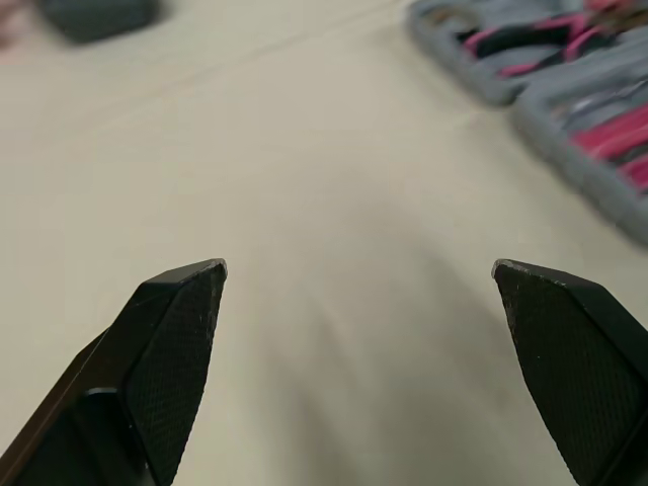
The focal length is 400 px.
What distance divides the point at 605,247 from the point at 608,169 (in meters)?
0.039

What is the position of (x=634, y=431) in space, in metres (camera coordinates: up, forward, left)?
(-0.028, 0.058, -0.045)

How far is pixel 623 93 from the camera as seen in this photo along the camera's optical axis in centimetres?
24.4

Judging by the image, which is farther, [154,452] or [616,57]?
[616,57]

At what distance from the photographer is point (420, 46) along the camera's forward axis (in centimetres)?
29.9

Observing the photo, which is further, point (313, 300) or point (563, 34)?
point (563, 34)

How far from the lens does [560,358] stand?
7.3cm

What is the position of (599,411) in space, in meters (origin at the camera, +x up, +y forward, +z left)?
(-0.027, 0.063, -0.044)

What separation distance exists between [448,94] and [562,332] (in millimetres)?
228

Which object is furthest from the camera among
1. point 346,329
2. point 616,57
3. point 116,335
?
point 616,57

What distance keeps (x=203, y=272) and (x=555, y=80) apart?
25.0 centimetres

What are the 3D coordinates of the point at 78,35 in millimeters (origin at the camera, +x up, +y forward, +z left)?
(165, 315, 196)

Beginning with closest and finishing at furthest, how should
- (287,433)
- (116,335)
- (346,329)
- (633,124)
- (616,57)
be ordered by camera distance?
(116,335) < (287,433) < (346,329) < (633,124) < (616,57)

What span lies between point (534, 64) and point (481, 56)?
0.034 metres

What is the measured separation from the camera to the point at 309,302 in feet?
0.579

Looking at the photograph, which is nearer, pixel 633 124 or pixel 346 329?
pixel 346 329

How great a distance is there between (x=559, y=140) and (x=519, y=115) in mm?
28

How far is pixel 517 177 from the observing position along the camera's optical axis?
22.1 centimetres

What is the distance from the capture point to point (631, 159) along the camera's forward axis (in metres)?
0.210

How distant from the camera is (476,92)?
25.7cm

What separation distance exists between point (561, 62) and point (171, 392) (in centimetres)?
29.8

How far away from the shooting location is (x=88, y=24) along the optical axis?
313 millimetres

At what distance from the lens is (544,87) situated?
9.32 inches
